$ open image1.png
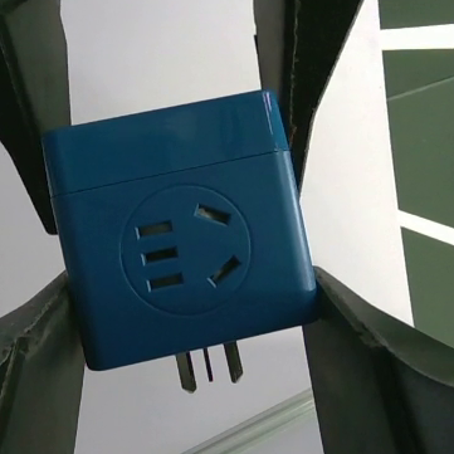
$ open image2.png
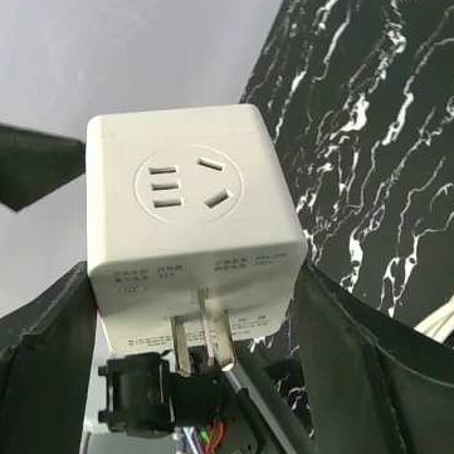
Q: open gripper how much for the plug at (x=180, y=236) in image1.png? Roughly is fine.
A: Probably around 0.06 m.
